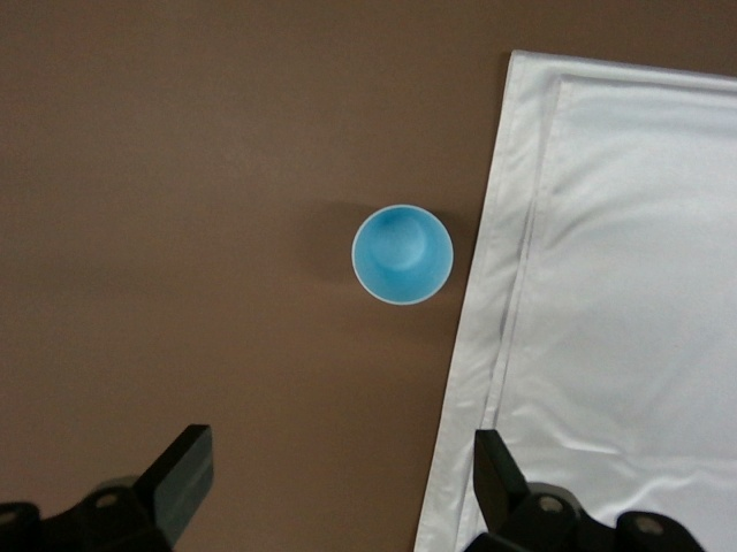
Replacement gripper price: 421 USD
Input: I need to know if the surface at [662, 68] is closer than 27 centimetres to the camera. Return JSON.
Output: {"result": false}
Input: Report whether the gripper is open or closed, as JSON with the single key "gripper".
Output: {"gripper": "open"}
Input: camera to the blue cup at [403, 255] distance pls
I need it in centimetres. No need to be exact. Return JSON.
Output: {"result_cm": 42}
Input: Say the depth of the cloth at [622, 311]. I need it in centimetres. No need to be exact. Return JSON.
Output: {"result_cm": 43}
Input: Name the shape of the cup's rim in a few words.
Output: A circle.
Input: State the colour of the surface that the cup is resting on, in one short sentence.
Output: The surface is brown.
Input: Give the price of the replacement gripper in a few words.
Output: 421 USD
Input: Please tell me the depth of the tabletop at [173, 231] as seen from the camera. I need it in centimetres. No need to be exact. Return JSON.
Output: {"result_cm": 42}
